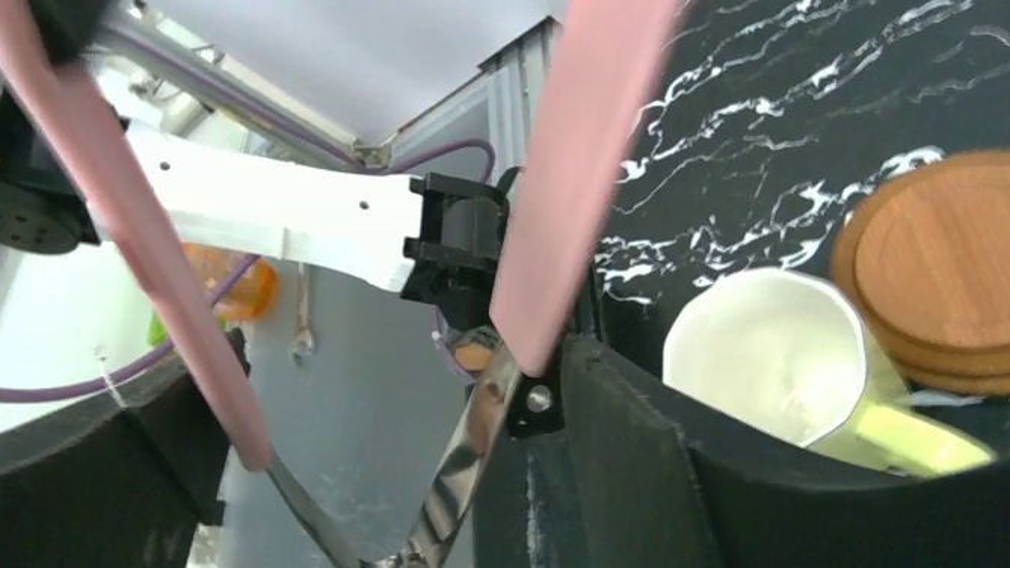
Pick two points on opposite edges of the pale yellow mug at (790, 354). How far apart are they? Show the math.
Actual size ≈ 15.0 cm
Edge pixels: (685, 306), (979, 441)
Size in the image = √((979 - 685)² + (441 - 306)²) = 324 px
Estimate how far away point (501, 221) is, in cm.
43.3
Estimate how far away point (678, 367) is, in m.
0.295
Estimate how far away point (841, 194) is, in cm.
38.4
